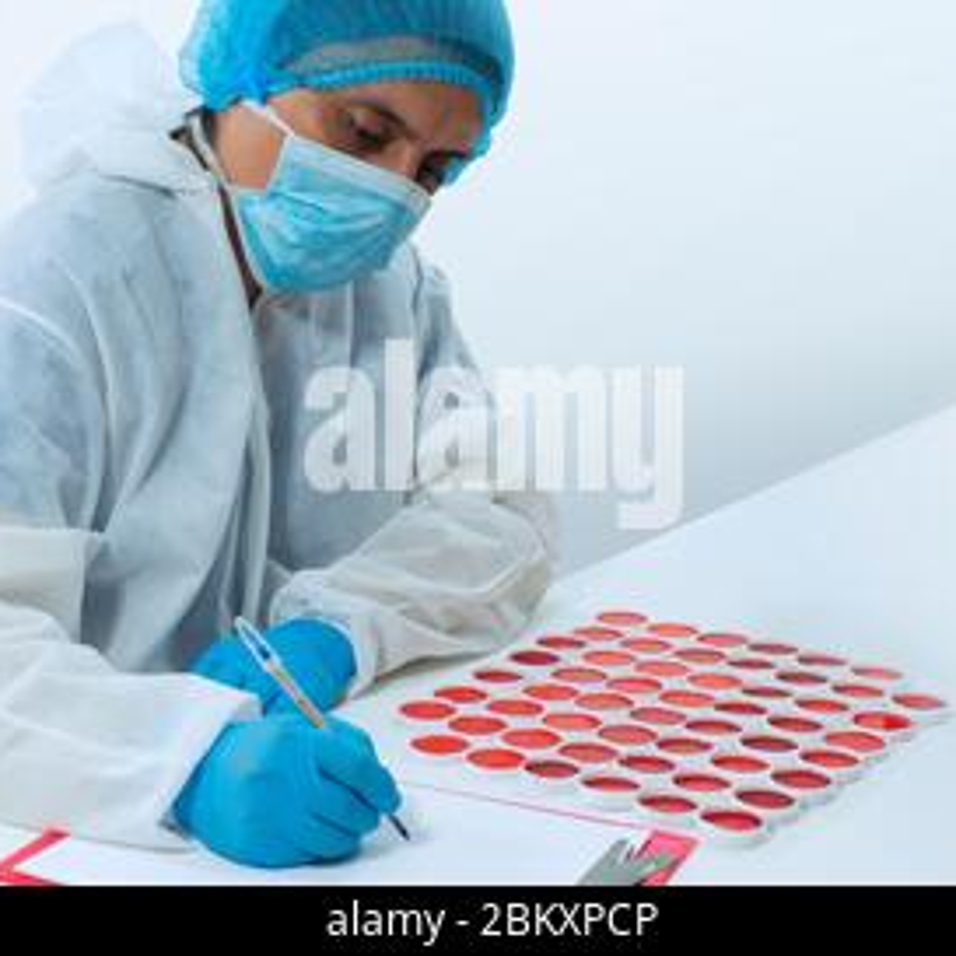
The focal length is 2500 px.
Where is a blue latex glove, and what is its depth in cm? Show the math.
Location: (288, 793)
Edge pixels: (176, 807), (393, 782)
Apparent size = √((393 − 176)² + (807 − 782)²) = 218 px
Physical size ≈ 10.2 cm
Distance = focal length × physical size / apparent size = 2500 × 10.2 / 218 = 117.0 cm
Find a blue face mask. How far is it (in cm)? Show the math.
Location: (320, 215)
Edge pixels: (232, 201), (414, 229)
Apparent size = √((414 − 232)² + (229 − 201)²) = 184 px
Physical size ≈ 10.6 cm
Distance = focal length × physical size / apparent size = 2500 × 10.6 / 184 = 144.0 cm
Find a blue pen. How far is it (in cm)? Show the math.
Location: (288, 688)
Edge pixels: (236, 621), (407, 838)
Apparent size = √((407 − 236)² + (838 − 621)²) = 276 px
Physical size ≈ 14.7 cm
Distance = focal length × physical size / apparent size = 2500 × 14.7 / 276 = 133.2 cm
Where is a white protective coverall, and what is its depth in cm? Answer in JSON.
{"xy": [124, 485], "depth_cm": 140.0}
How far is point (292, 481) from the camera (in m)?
1.53
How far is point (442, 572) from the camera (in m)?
1.50
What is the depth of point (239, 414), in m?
1.43
